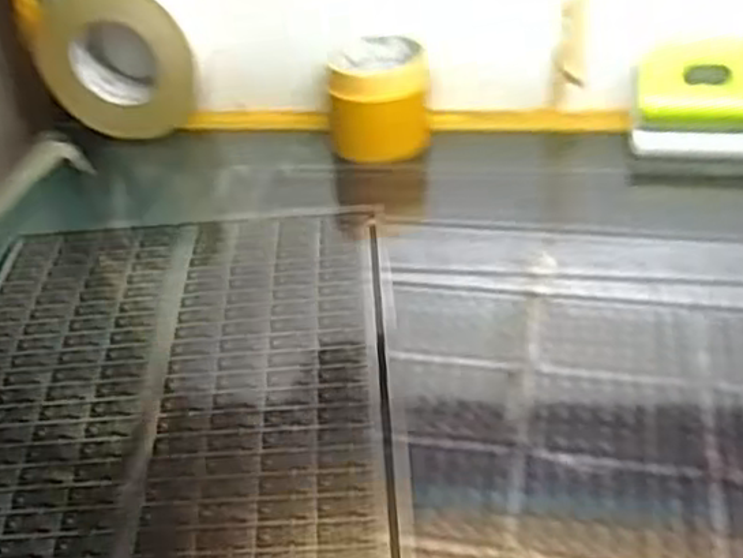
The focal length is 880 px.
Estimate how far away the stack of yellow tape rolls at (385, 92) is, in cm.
77.7
